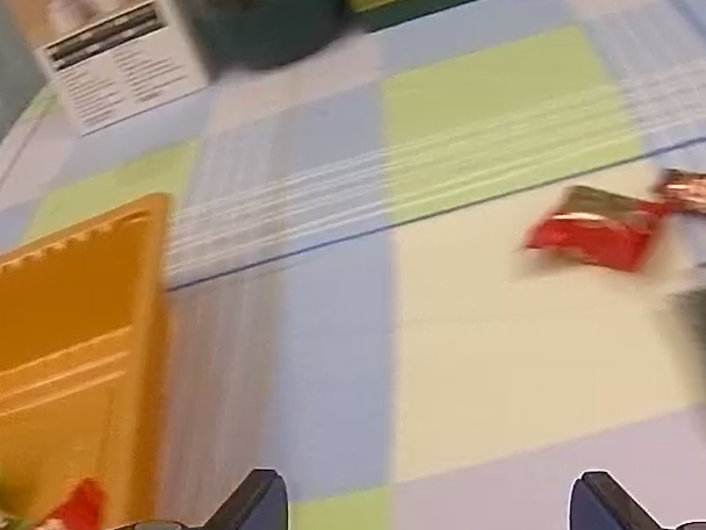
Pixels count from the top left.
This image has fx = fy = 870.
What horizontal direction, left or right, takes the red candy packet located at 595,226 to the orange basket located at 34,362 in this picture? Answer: Left.
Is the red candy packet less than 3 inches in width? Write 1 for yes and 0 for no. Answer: 1
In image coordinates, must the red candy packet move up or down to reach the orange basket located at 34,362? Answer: Down.
